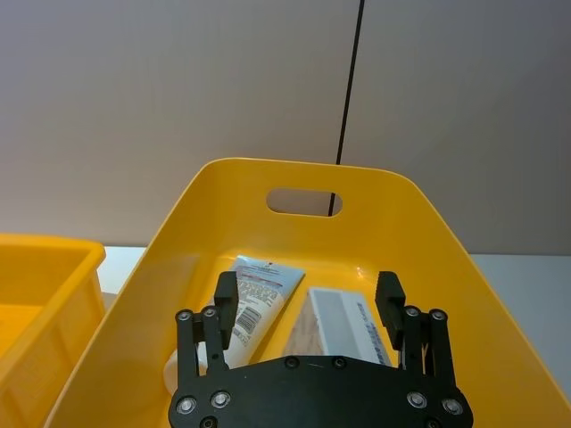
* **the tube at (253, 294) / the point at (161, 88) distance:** 21 centimeters.
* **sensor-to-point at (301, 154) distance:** 36 centimeters.
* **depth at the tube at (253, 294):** 30 centimeters.
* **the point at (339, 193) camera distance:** 36 centimeters.
